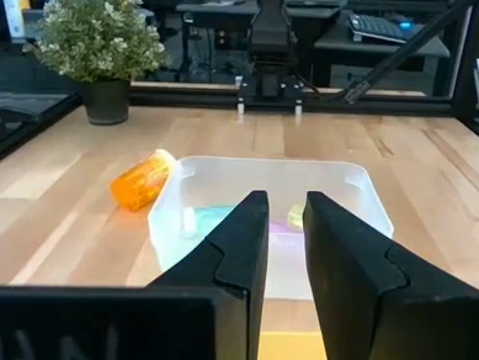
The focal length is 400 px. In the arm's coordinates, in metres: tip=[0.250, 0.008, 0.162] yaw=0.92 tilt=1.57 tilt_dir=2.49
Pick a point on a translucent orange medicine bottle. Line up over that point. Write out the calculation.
Translucent orange medicine bottle: at (139, 183)
Where the gripper would land: below the image
Error right in the image ≈ -0.126 m
Error up in the image ≈ 0.294 m
Image right, in the arm's axes = (cos(yaw), sin(yaw)) = (cos(0.92), sin(0.92)) = (0.606, 0.796)
Image up, in the arm's axes = (-sin(yaw), cos(yaw)) = (-0.796, 0.606)
Move = error right * image right + error up * image up = -0.126 * (0.606, 0.796) + 0.294 * (-0.796, 0.606) = (-0.310, 0.078) m
Target = tip + move = (0.250, 0.008) + (-0.310, 0.078) = (-0.060, 0.086) m
Length of the move = sqrt((-0.310)^2 + 0.078^2) = 0.320 m
Lined up before moving (within 0.02 m)? 0.320 >= 0.02, so no
